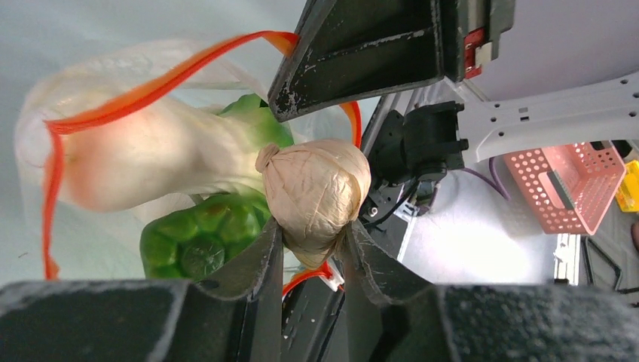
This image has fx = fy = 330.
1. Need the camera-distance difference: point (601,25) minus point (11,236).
I'd say 21.8 cm.
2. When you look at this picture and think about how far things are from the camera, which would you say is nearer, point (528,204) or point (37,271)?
Point (37,271) sits closer.
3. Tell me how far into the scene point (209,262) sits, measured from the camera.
Roughly 16.2 cm from the viewpoint.
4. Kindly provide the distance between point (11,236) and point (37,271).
Straight line: 3.8 cm.
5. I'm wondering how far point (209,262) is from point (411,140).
Approximately 31.2 cm.
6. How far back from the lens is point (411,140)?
About 40.8 cm from the camera.
